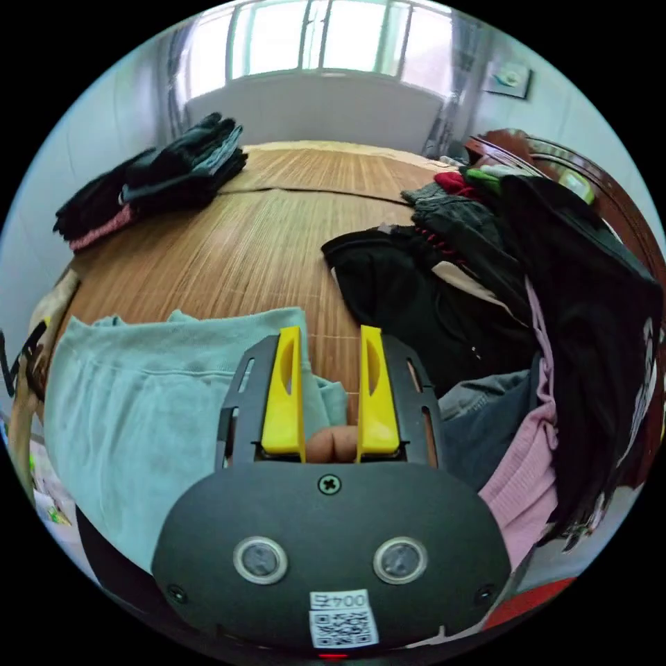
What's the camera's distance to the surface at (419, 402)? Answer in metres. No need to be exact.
0.07m.
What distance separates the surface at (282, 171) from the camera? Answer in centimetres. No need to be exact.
42cm.
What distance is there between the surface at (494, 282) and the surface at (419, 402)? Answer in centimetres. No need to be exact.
24cm.
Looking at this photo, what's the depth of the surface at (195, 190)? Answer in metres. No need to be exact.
0.28m.
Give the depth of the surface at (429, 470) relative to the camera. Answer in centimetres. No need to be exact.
5cm.
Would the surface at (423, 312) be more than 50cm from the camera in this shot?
No.
